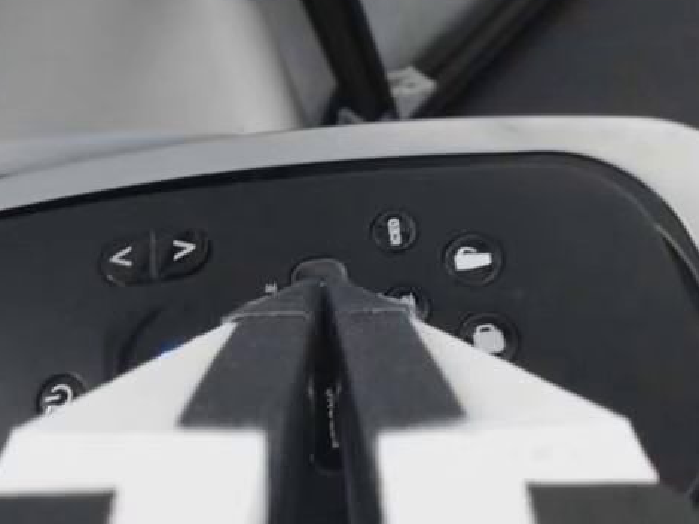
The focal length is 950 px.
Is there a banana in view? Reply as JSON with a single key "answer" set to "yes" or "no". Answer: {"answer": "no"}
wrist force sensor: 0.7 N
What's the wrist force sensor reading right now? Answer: The wrist force sensor reads 0.7 N.
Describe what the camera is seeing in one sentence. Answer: A black and white gripper is held over a dark panel with several round buttons marked with white icons, edged by a light grey rim.
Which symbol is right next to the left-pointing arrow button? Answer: the right-pointing arrow
depth of the control panel seen at x=603, y=355
Tell me briefly. Answer: Depth: 16.8 cm.
